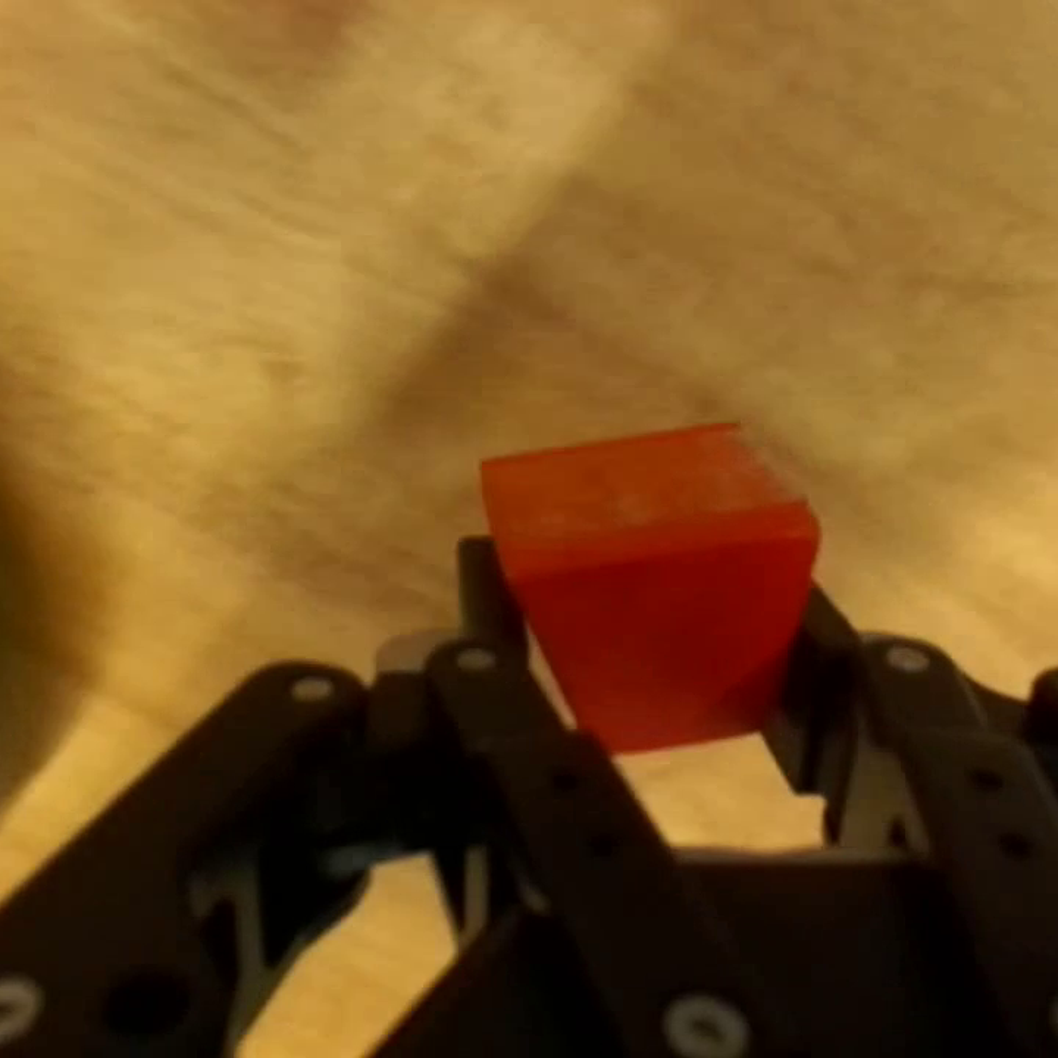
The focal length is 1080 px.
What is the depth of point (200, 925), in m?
0.090
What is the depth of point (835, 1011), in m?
0.079
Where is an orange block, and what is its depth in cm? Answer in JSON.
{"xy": [656, 567], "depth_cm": 13.6}
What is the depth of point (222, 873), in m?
0.094
